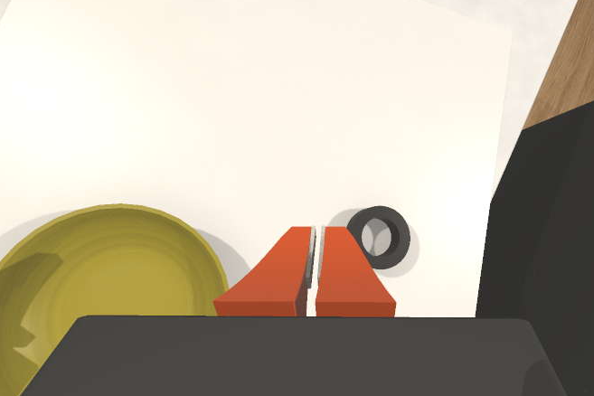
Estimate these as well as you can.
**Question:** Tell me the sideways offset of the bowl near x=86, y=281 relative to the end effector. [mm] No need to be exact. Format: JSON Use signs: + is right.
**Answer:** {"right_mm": -170}

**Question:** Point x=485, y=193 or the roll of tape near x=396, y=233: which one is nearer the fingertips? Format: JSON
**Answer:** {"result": "roll of tape"}

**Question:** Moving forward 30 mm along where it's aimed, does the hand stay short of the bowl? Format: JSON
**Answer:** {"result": true}

